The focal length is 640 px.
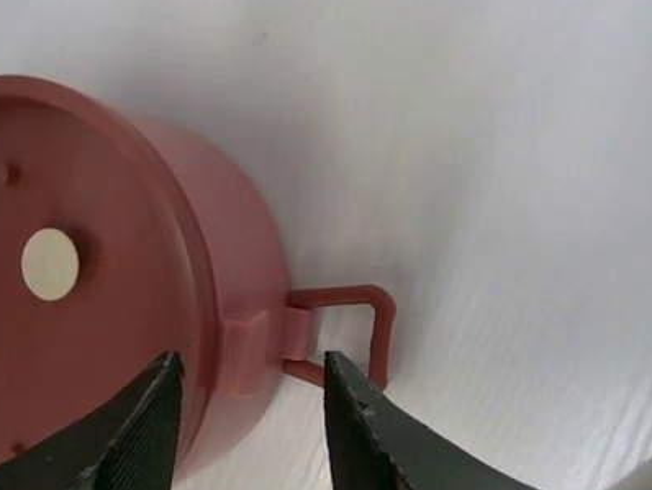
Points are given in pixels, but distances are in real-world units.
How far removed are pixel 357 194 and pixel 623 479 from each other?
122 mm

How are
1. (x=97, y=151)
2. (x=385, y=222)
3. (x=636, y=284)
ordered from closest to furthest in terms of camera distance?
(x=97, y=151) → (x=636, y=284) → (x=385, y=222)

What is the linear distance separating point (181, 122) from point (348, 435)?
168mm

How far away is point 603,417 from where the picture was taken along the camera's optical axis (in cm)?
20.3

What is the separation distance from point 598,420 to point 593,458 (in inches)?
0.47

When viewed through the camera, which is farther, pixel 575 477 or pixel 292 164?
pixel 292 164

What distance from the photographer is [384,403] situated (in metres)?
0.111

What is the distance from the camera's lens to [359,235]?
8.83 inches

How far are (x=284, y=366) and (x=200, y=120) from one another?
9.7 cm

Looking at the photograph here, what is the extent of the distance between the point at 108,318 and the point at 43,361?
3.0 centimetres

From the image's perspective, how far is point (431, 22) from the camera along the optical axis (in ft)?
0.716

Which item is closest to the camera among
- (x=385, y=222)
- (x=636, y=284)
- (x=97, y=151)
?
(x=97, y=151)

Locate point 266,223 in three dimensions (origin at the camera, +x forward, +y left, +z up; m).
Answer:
(0.225, 0.021, 0.007)

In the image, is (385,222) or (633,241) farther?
(385,222)

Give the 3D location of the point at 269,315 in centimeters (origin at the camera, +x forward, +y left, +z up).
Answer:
(20.3, 1.8, -2.2)

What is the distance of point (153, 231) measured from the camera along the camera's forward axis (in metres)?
0.174

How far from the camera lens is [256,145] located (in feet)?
0.771

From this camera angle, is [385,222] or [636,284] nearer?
[636,284]

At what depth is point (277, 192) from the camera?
232 mm

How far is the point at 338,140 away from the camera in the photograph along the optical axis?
22.7 centimetres

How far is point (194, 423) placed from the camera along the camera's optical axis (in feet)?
0.544

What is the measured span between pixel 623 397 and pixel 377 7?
148 millimetres

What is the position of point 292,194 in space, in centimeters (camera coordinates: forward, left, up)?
(23.1, 1.2, 1.8)
